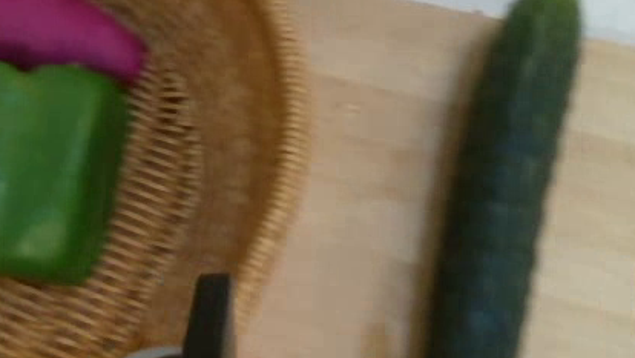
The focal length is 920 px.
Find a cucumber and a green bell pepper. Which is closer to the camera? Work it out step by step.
Cucumber: pixel (505, 160), depth ≈ 37.4 cm
Green bell pepper: pixel (28, 145), depth ≈ 33.8 cm
Depths: 33.8 < 37.4
Answer: green bell pepper
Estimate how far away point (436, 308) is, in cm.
37.2
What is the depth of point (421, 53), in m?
0.416
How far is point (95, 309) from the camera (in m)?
0.382
